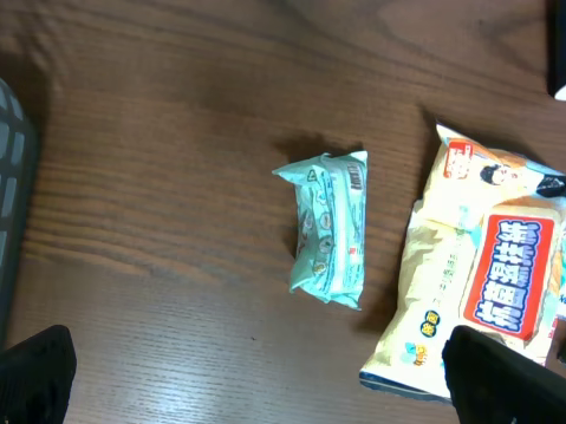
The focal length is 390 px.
- If the gripper moves 400 mm in the direction it points, is it still short of the small teal pack at (x=327, y=177), or not?
- no
- Am I to the right of the small teal pack at (x=327, y=177), meaning I should slide left?
- no
